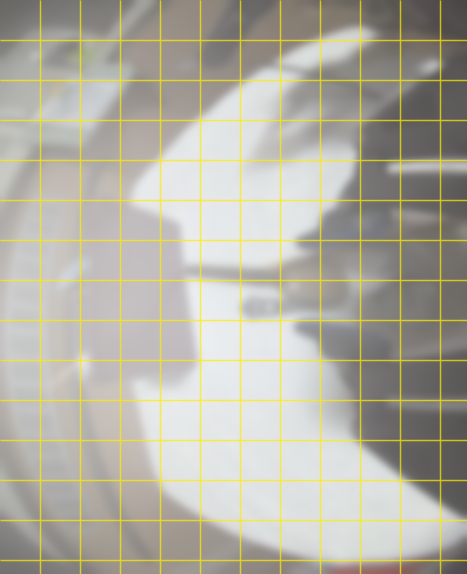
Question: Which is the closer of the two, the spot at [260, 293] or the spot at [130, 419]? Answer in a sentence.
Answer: It's the spot at [260, 293].

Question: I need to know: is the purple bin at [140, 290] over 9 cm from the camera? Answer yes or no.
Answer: Yes

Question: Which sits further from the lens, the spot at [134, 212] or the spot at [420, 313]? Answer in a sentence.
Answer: The spot at [134, 212] lies farther out.

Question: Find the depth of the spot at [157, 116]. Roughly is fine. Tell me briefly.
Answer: 53 cm, roughly.

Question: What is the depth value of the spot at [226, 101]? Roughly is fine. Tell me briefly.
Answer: 24 cm or so.

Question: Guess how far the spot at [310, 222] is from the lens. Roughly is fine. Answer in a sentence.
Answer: It's about 15 cm away.

